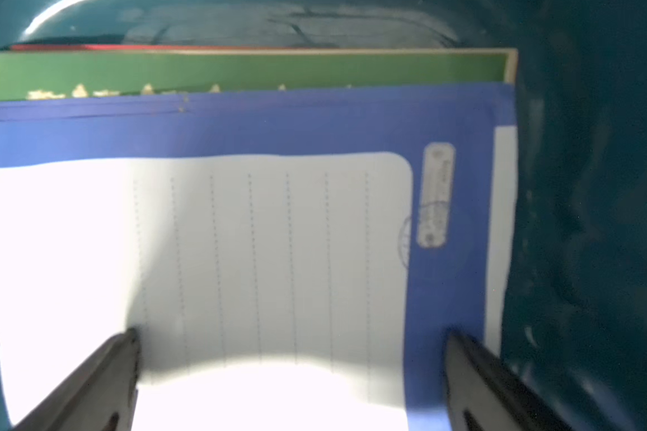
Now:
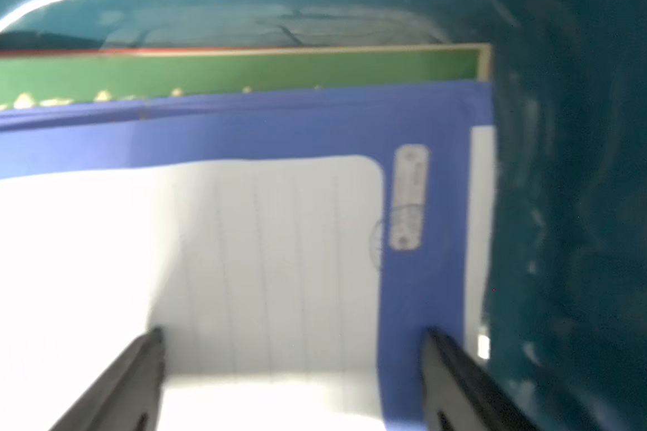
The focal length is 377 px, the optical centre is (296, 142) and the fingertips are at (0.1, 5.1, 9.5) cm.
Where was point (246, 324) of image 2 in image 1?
[274, 313]
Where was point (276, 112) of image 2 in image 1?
[311, 108]
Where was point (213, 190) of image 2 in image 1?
[248, 182]
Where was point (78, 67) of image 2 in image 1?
[127, 62]
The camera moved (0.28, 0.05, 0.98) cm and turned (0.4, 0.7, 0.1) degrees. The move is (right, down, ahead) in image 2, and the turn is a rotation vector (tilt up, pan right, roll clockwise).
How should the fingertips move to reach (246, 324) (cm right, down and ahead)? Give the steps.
Match in image 1: (274, 313)
Lens distortion: small, but non-square pixels can throw off triangulation
Depth ≈ 8.3 cm
Right of the camera ≈ -1.1 cm
Down from the camera ≈ 3.8 cm
Offset = (right, down, depth) − fingertips = (-1.1, 3.8, 8.3) − (0.1, 5.1, 9.5) = (-1.2, -1.3, -1.2) cm
Is that point where the fingertips would close? maybe
